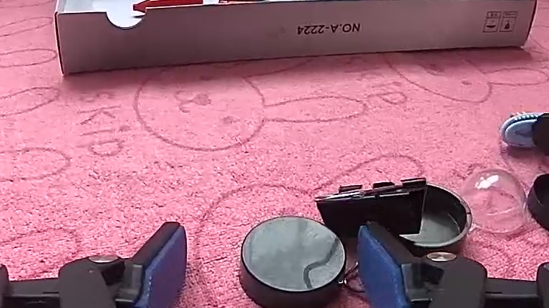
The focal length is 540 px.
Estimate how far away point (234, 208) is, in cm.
19.6
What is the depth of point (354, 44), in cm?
30.8
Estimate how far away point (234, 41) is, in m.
0.29
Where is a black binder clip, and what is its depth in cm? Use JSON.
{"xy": [373, 202], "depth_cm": 16.5}
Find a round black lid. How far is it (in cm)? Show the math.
Position in the image: (292, 263)
Edge pixels: (240, 262), (345, 268)
Apparent span = sqrt((345 - 240)^2 + (268 - 262)^2) = 105 px
Physical span: about 3.2 cm
Depth = focal length * physical span / apparent span = 540 * 3.2 / 105 = 16.5 cm
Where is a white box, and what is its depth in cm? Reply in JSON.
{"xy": [294, 31], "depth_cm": 29.3}
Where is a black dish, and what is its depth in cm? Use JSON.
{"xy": [437, 224], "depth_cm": 18.4}
